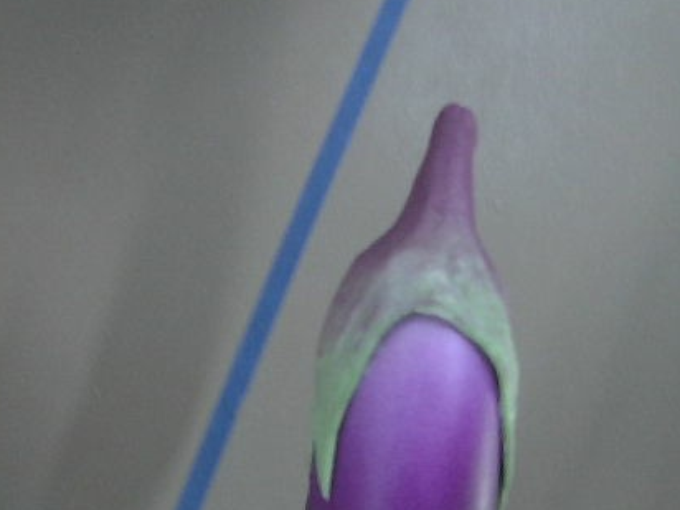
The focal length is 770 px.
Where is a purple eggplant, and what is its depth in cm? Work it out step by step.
Position in the image: (415, 395)
Edges: (318, 384), (514, 403)
Apparent size = √((514 - 318)² + (403 - 384)²) = 197 px
Real size ≈ 3.4 cm
Distance = focal length × real size / apparent size = 770 × 3.4 / 197 = 13.3 cm
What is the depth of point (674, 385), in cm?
37.4
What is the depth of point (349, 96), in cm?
33.8
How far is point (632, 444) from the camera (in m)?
0.368
